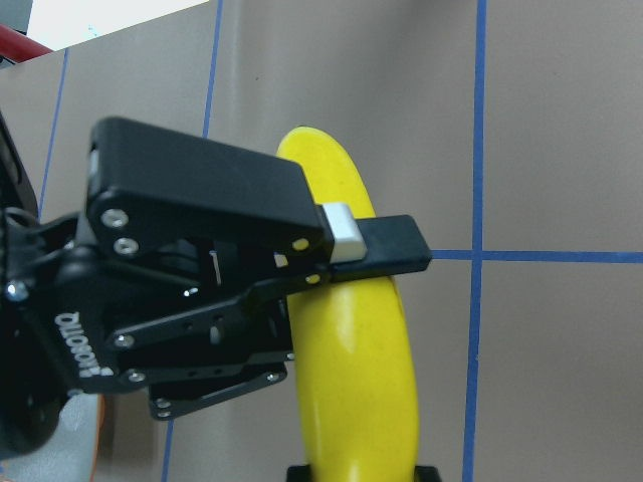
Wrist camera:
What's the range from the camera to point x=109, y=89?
0.832 m.
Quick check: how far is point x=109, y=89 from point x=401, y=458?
0.861 m.
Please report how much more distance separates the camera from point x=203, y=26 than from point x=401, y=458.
0.580 m.
